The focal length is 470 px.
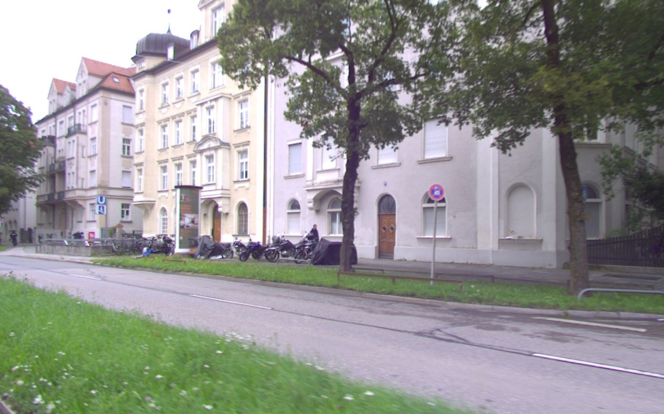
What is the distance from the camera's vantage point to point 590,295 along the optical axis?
10.5 m

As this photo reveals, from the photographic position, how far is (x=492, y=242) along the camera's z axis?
19662 mm

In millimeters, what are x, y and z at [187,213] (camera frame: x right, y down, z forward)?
(-8132, 360, 27350)

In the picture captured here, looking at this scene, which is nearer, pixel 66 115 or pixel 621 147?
pixel 621 147

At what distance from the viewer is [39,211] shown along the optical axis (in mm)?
69523

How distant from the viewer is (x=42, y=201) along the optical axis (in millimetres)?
64836

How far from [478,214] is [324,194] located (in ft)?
32.9

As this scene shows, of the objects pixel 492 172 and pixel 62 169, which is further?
pixel 62 169

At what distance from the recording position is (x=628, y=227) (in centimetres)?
1667

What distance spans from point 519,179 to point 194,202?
58.5 feet

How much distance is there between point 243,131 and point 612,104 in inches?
1100

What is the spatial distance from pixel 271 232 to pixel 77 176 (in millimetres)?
35132

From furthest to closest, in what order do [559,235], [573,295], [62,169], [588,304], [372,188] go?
[62,169] → [372,188] → [559,235] → [573,295] → [588,304]

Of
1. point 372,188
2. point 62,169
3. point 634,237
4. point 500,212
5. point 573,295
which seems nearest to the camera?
point 573,295

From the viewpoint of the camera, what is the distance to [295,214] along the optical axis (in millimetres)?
29679

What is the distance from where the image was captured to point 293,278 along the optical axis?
569 inches

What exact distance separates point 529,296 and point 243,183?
26.2 metres

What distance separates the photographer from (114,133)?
5443 centimetres

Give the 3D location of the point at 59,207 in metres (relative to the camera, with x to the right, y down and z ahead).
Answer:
(-33.67, 0.08, 61.16)

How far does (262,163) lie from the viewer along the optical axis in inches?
1265

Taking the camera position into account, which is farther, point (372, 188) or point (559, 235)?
point (372, 188)

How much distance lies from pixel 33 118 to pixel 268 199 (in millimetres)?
42801

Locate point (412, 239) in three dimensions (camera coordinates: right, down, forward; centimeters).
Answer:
(398, 156, 2294)
